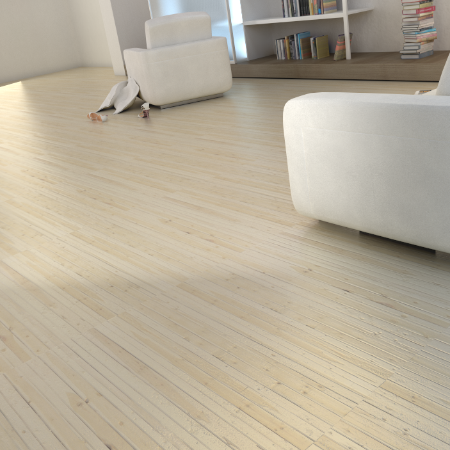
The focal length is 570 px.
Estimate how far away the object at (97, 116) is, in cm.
550.7
